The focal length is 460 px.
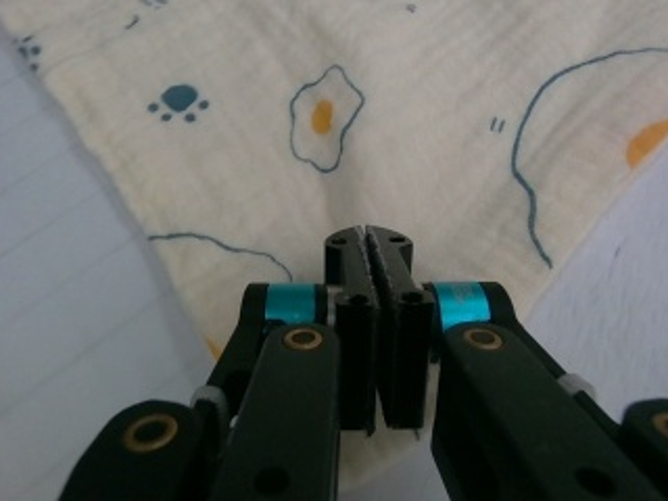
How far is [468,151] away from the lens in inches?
5.02

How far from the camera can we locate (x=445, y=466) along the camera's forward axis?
7.5 cm

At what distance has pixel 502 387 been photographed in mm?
62

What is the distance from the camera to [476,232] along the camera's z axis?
0.118 meters

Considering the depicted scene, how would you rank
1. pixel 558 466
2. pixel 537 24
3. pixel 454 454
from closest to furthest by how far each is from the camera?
pixel 558 466 → pixel 454 454 → pixel 537 24

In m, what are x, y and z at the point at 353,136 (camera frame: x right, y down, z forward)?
(0.006, -0.033, 0.131)

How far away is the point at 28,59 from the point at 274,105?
0.290 ft

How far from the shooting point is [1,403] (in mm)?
106

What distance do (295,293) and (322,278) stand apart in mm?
20

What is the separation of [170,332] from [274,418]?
0.066 metres

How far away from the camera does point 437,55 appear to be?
0.462 ft

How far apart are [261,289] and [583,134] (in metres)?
0.101

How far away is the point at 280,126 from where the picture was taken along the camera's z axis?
13.3cm

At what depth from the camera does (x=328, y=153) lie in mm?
129

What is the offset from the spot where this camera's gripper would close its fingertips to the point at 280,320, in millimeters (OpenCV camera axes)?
(-14, 6, -31)

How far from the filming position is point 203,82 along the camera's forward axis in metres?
0.141

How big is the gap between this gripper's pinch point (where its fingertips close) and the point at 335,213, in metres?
0.019

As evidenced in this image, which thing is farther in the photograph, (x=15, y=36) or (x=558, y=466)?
(x=15, y=36)

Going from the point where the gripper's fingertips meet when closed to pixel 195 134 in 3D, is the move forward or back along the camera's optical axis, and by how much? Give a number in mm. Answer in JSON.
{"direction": "forward", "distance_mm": 21}

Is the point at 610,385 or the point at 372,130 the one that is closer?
the point at 610,385

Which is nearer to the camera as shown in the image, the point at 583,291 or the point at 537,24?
the point at 583,291

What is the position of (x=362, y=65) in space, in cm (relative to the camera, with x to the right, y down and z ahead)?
(0.9, -5.7, 14.1)

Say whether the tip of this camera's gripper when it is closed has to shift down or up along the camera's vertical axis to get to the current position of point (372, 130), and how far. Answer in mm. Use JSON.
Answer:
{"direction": "up", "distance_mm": 41}

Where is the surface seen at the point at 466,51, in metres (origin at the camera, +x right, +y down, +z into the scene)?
(0.041, -0.062, 0.141)

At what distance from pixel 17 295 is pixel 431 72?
5.23 inches

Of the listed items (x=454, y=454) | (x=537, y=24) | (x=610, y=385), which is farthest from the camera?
(x=537, y=24)

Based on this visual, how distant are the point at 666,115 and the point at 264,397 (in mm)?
137
